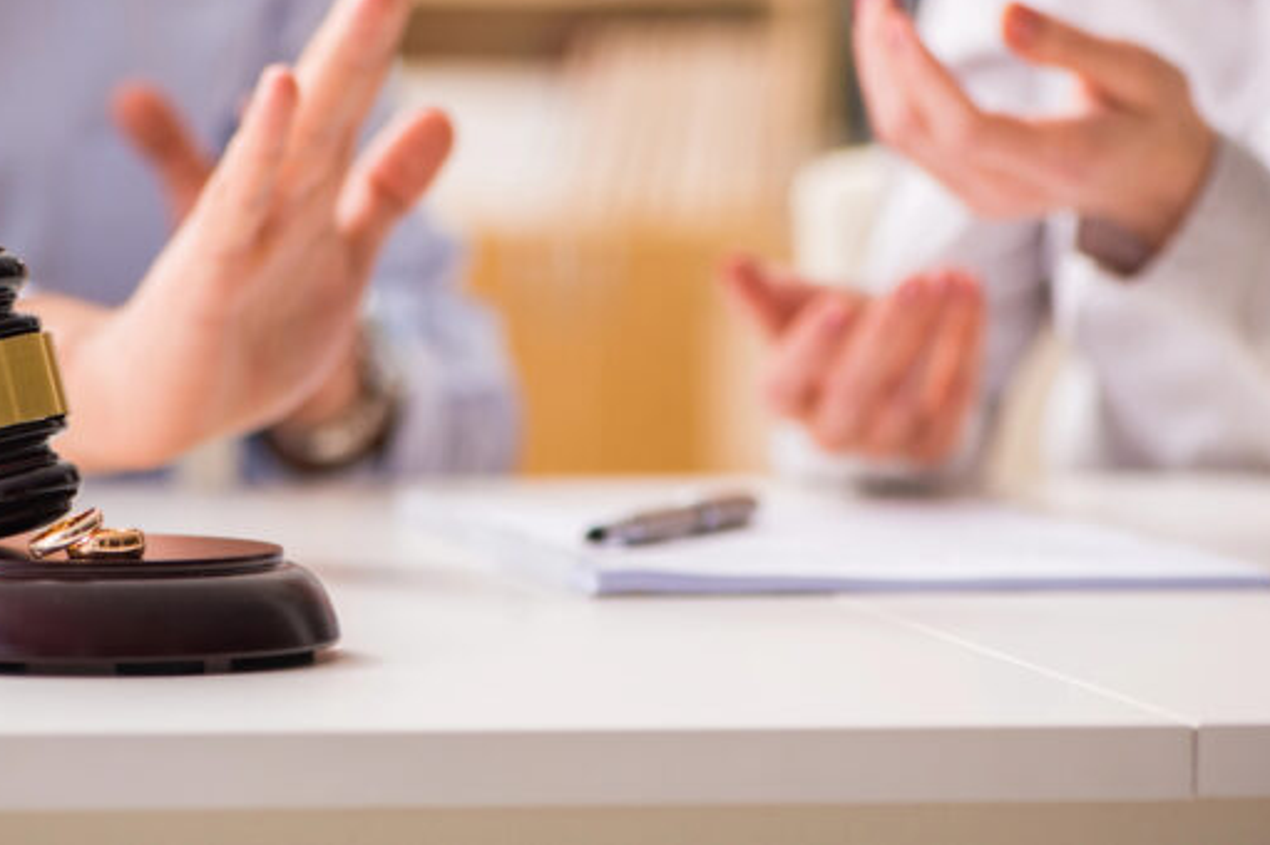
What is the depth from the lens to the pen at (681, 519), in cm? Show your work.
Edge pixels: (585, 541), (758, 506)
Real span parallel to the image plane ≈ 4.6 cm
Span in the image = √((758 - 585)² + (541 - 506)²) = 177 px
Focal length ≈ 4650 px
Distance = focal length · real span / span in the image = 4650 · 4.6 / 177 = 120.8 cm
